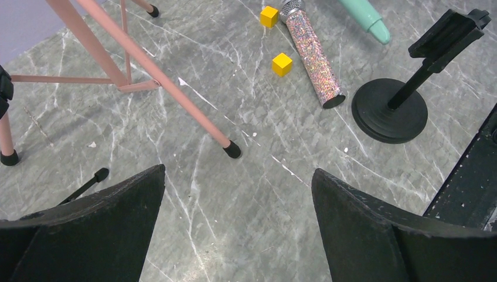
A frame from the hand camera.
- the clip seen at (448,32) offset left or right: Right: 19 centimeters
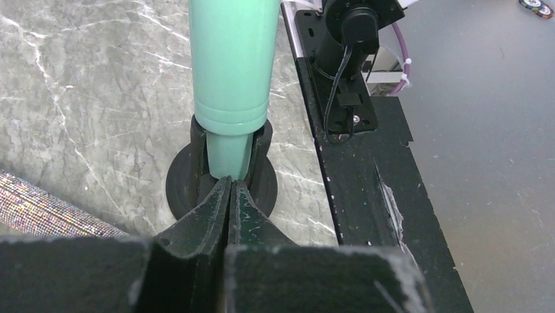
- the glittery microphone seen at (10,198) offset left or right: Left: 19 centimeters
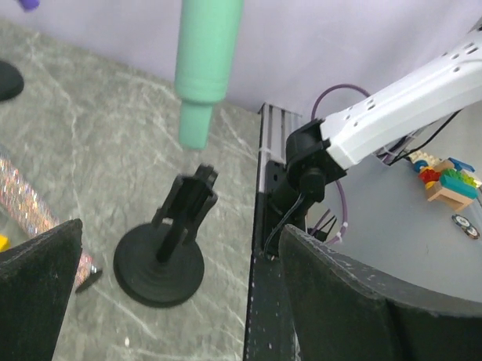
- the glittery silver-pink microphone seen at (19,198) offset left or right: Left: 20 centimeters
